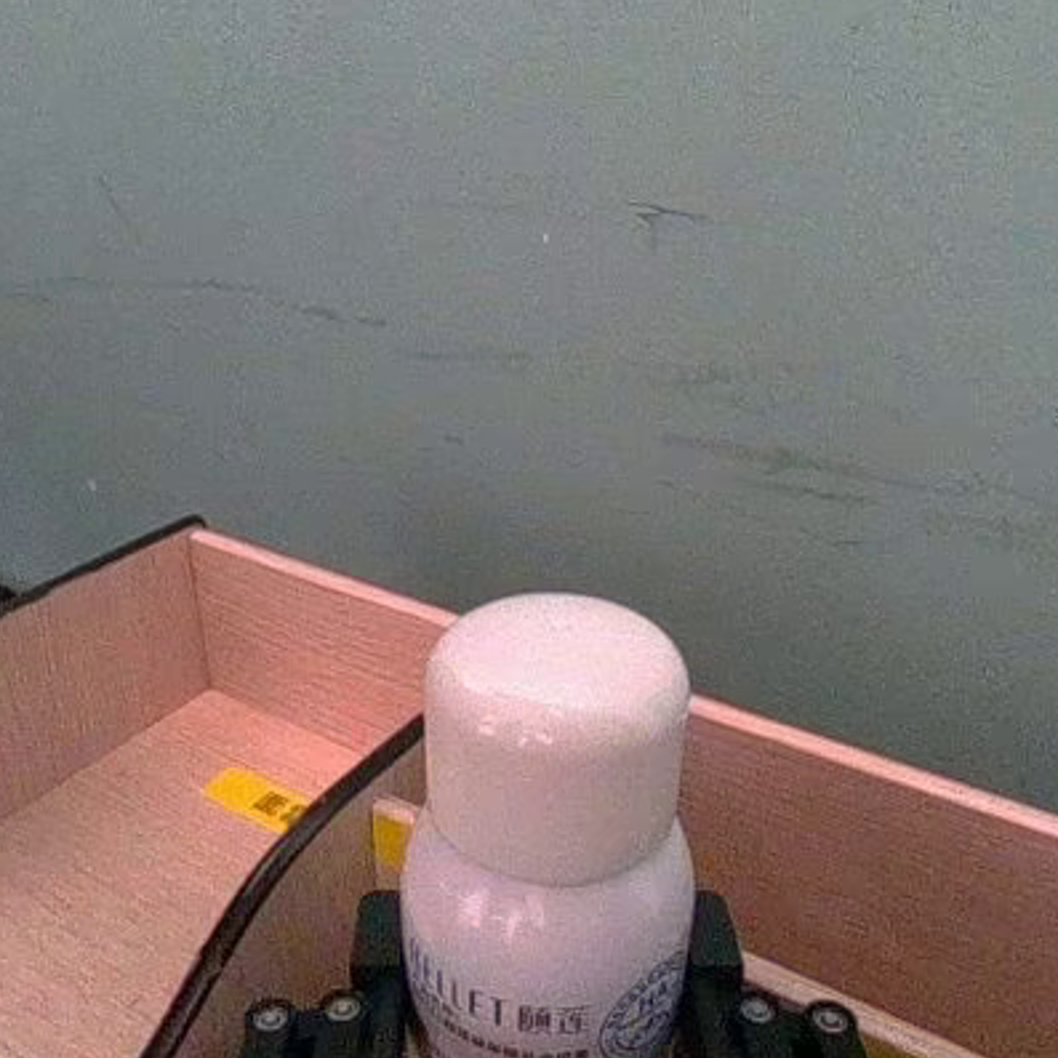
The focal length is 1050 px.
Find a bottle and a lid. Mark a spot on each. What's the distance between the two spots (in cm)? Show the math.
Bottle: at (544, 875), depth ~ 12.7 cm
Lid: at (558, 696), depth ~ 12.0 cm
Gap across the image ~ 2.2 cm
Depth gap = 12.7 - 12.0 = 0.7 cm
Straight-line distance = sqrt(gap across the image**2 + depth gap**2) = sqrt(2.2**2 + 0.7**2) = 2.3 cm
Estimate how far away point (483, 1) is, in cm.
27.7
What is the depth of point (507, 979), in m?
0.130
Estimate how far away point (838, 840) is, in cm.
21.9
